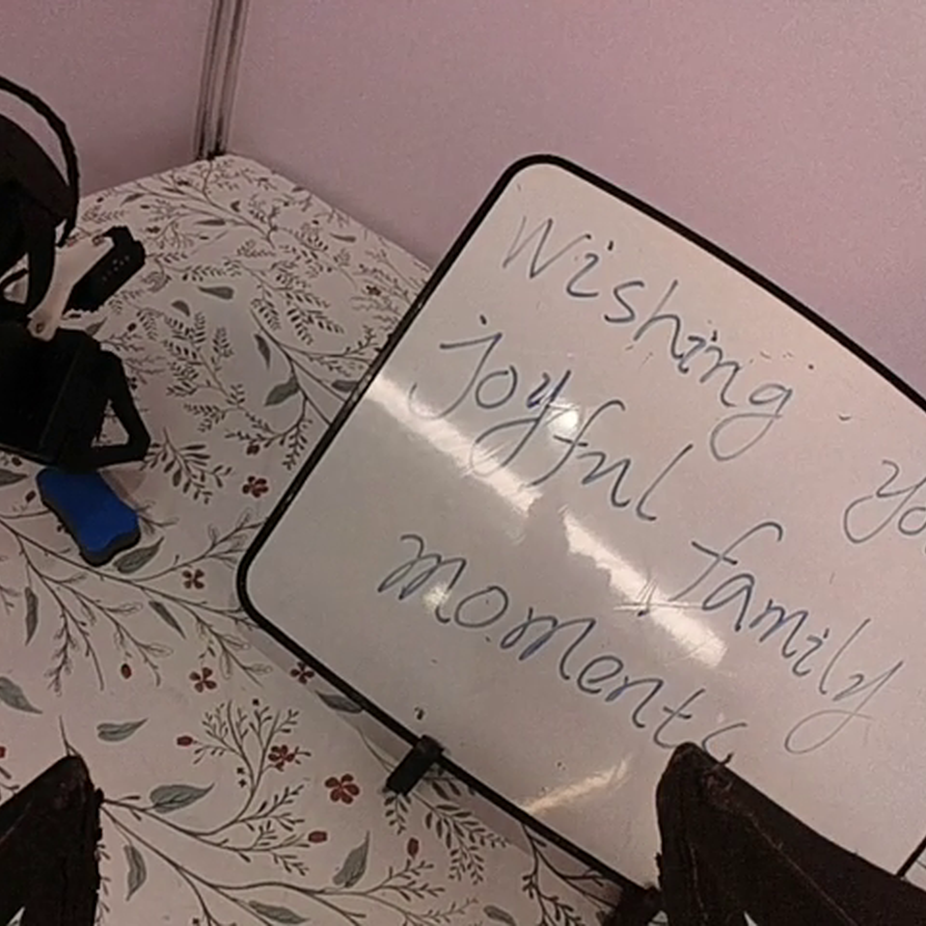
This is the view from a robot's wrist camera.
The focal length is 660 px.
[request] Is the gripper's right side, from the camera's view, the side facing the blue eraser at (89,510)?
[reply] no
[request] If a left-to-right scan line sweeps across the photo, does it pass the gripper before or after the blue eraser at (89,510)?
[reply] after
